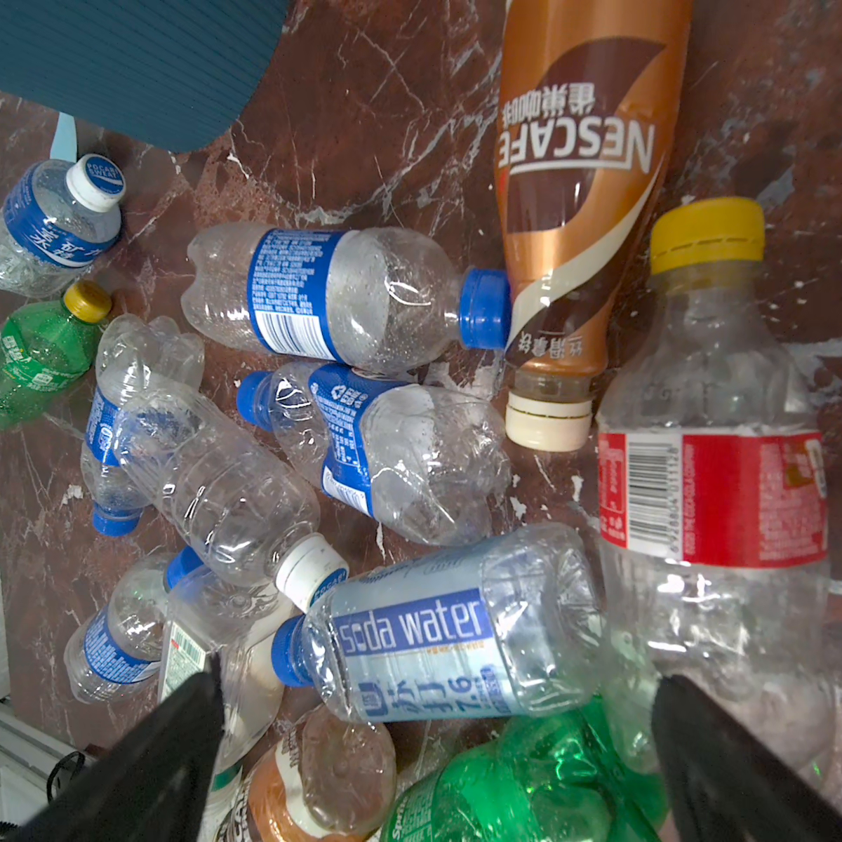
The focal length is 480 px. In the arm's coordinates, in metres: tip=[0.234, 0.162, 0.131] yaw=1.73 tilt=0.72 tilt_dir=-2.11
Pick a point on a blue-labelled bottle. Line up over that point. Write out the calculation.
Blue-labelled bottle: at (465, 633)
Spot straight below the gripper: (558, 578)
Gap right in the picture ≈ -0.028 m
Gap up in the picture ≈ -0.019 m
Picture right, in the arm's axes = (cos(yaw), sin(yaw)) = (cos(1.73), sin(1.73)) = (-0.159, 0.987)
Picture up, in the arm's axes = (-sin(yaw), cos(yaw)) = (-0.987, -0.159)
Move = gap right · picture right + gap up · picture up = -0.028 · (-0.159, 0.987) + (-0.019) · (-0.987, -0.159) = (0.023, -0.025) m
Goal = tip + move = (0.234, 0.162) + (0.023, -0.025) = (0.257, 0.137) m
Length of the move = √(0.023² + (-0.025)²) = 0.034 m
Lined up before moving (within 0.02 m)? 0.034 ≥ 0.02, so no
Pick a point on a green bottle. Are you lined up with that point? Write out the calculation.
Green bottle: at (39, 355)
Spot straight below the gripper: (558, 578)
Gap right in the picture ≈ -0.430 m
Gap up in the picture ≈ 0.096 m
Picture right, in the arm's axes = (cos(yaw), sin(yaw)) = (cos(1.73), sin(1.73)) = (-0.159, 0.987)
Picture up, in the arm's axes = (-sin(yaw), cos(yaw)) = (-0.987, -0.159)
Move = gap right · picture right + gap up · picture up = -0.430 · (-0.159, 0.987) + 0.096 · (-0.987, -0.159) = (-0.026, -0.440) m
Goal = tip + move = (0.234, 0.162) + (-0.026, -0.440) = (0.208, -0.278) m
Length of the move = √((-0.026)² + (-0.440)²) = 0.441 m
Lined up (within 0.02 m)? 0.441 ≥ 0.02, so no
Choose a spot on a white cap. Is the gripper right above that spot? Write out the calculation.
White cap: at (95, 182)
Spot straight below the gripper: (558, 578)
Gap right in the picture ≈ -0.329 m
Gap up in the picture ≈ 0.203 m
Picture right, in the arm's axes = (cos(yaw), sin(yaw)) = (cos(1.73), sin(1.73)) = (-0.159, 0.987)
Picture up, in the arm's axes = (-sin(yaw), cos(yaw)) = (-0.987, -0.159)
Move = gap right · picture right + gap up · picture up = -0.329 · (-0.159, 0.987) + 0.203 · (-0.987, -0.159) = (-0.148, -0.357) m
Goal = tip + move = (0.234, 0.162) + (-0.148, -0.357) = (0.086, -0.195) m
Length of the move = √((-0.148)² + (-0.357)²) = 0.386 m
Lined up (within 0.02 m)? 0.386 ≥ 0.02, so no
